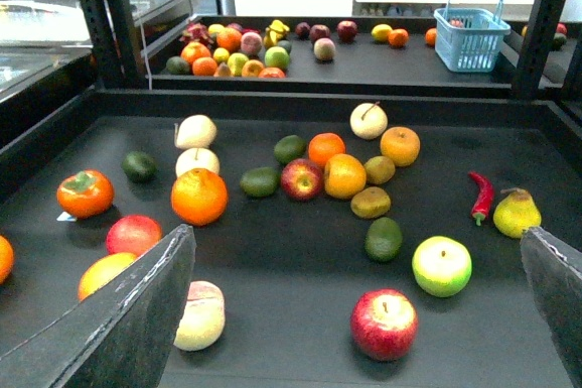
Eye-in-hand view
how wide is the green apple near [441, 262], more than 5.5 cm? yes
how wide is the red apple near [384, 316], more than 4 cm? yes
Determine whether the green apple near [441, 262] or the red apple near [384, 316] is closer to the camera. the red apple
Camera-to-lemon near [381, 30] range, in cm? ~175.4 cm
